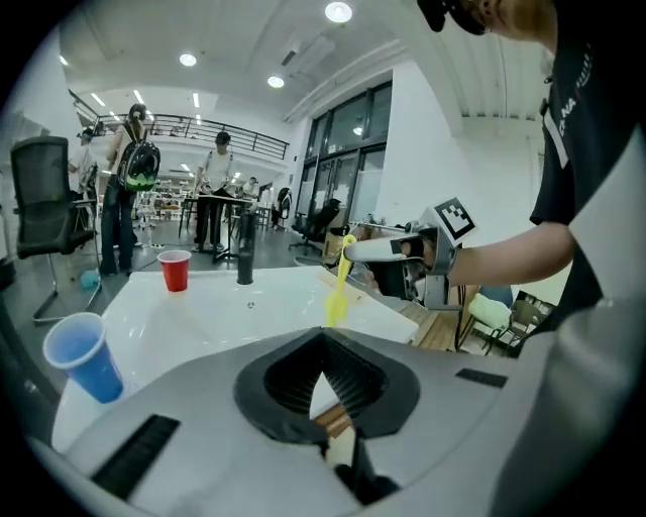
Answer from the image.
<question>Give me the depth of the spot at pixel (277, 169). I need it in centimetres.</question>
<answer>Depth: 561.8 centimetres.</answer>
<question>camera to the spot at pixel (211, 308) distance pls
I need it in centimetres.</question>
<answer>That's 26.9 centimetres.</answer>
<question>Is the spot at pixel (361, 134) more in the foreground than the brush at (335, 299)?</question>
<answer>no</answer>
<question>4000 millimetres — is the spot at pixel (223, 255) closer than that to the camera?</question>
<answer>yes</answer>
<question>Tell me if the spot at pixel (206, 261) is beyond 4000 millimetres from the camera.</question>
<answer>no</answer>
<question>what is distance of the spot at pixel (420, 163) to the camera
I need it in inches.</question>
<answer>Approximately 77.5 inches.</answer>
